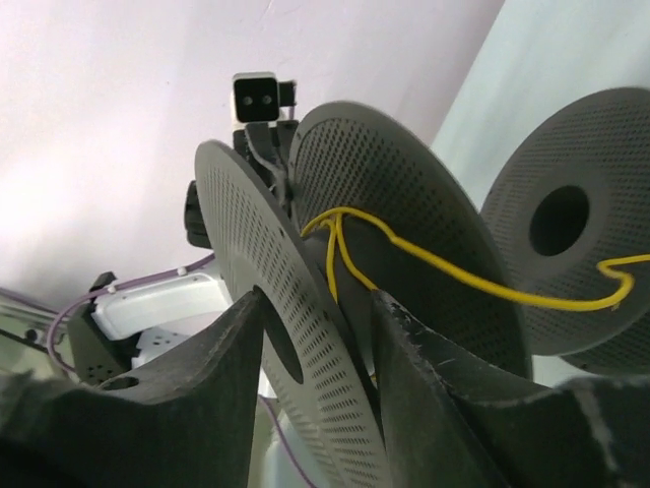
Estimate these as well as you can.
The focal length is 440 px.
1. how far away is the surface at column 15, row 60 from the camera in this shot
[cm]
69.0cm
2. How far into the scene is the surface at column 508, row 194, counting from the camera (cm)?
38.6cm
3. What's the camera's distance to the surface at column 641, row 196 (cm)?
26.2cm
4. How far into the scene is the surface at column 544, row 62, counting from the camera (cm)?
51.4cm
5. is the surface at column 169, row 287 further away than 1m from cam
no
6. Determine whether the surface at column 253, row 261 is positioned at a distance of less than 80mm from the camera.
no
